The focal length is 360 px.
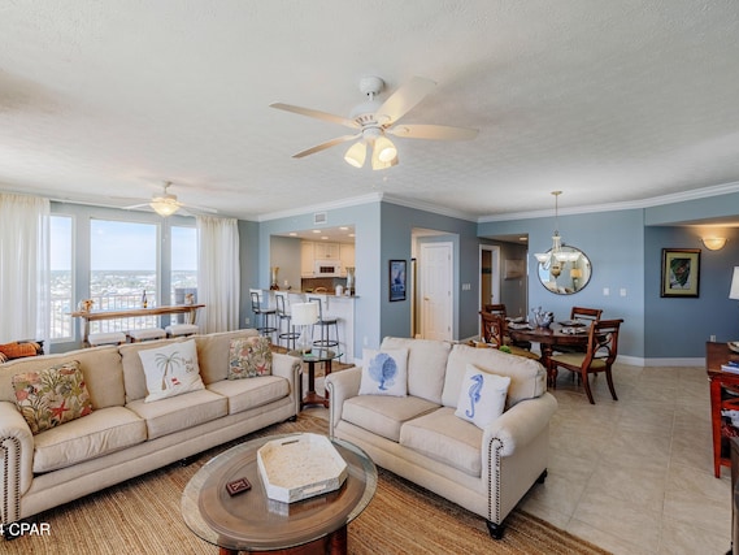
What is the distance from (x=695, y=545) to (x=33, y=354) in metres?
6.25

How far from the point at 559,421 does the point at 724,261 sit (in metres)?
4.61

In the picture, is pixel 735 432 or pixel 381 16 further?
pixel 735 432

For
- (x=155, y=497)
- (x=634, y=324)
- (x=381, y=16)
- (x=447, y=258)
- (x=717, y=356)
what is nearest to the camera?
(x=381, y=16)

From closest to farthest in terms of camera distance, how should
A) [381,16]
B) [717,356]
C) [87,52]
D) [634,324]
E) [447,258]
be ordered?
[381,16]
[87,52]
[717,356]
[634,324]
[447,258]

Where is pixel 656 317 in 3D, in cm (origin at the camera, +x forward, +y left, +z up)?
(560, -451, -63)

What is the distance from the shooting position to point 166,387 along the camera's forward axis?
292 centimetres

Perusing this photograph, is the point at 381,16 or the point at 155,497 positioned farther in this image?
the point at 155,497

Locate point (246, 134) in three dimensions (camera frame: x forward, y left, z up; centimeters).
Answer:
(300, 103, 119)

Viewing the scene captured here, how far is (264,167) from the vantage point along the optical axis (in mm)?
3956

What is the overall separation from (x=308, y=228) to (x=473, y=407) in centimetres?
493

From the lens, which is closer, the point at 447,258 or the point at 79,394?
the point at 79,394

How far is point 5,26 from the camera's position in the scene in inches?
66.7

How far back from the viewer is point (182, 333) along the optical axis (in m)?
6.11

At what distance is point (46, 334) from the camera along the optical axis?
5.34 metres

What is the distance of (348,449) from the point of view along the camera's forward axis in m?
2.14

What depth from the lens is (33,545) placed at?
77.9 inches

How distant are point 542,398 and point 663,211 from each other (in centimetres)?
466

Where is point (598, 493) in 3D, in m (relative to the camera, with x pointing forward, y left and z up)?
(2.42, -1.55, -1.46)

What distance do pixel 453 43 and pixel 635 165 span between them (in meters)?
3.12

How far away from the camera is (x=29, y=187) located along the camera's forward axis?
16.8 feet

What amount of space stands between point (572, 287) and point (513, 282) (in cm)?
278

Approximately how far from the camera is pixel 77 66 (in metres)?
2.03
